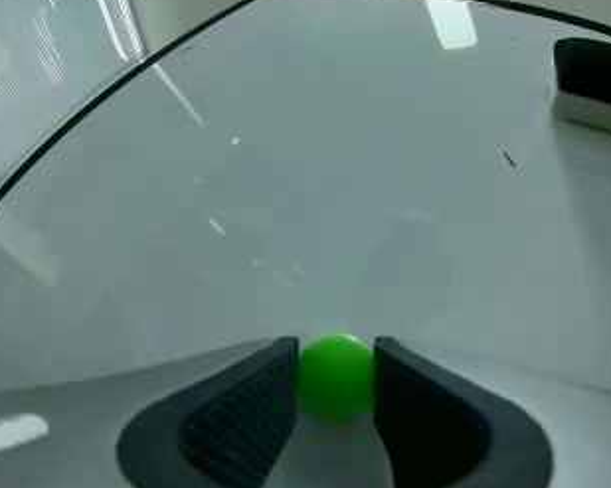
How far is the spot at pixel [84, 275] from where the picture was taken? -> Close to 0.172 meters.
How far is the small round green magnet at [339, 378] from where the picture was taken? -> Close to 0.109 meters.
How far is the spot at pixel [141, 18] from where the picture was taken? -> Close to 1.828 meters.
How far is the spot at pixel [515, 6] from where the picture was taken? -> Close to 0.228 meters.
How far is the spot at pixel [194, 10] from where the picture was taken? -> Close to 2.138 meters.
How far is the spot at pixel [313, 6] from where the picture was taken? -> Close to 0.309 meters.
